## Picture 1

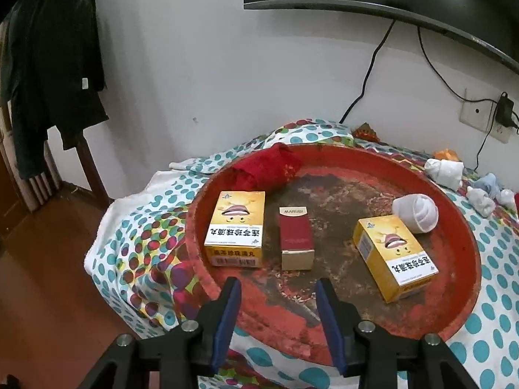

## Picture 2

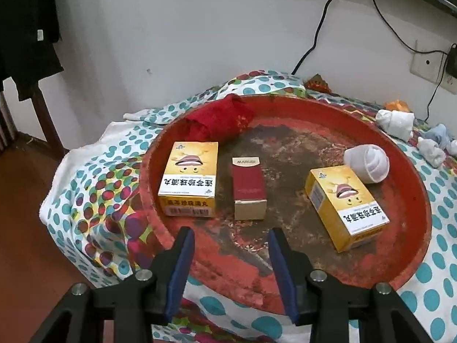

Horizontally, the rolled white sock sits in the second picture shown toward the right.
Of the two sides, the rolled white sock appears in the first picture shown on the right.
